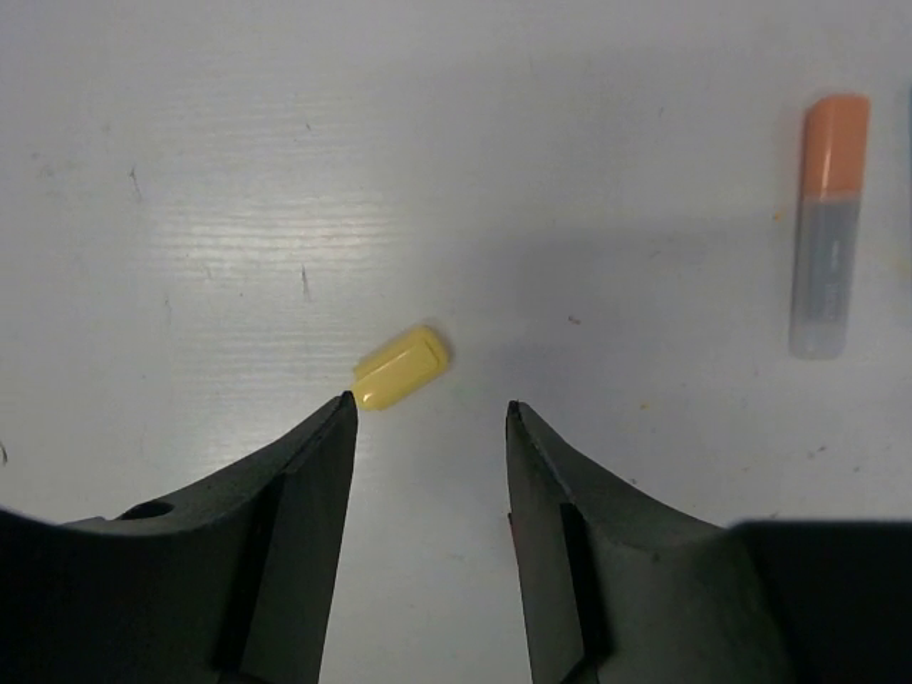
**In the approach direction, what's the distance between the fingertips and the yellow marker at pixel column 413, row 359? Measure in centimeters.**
Looking down the gripper's axis, the fingertips are behind the yellow marker at pixel column 413, row 359 by 7.2 centimetres.

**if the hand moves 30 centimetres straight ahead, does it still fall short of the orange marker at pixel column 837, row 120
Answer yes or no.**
No

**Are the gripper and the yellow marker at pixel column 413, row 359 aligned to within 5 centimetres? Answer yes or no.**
No

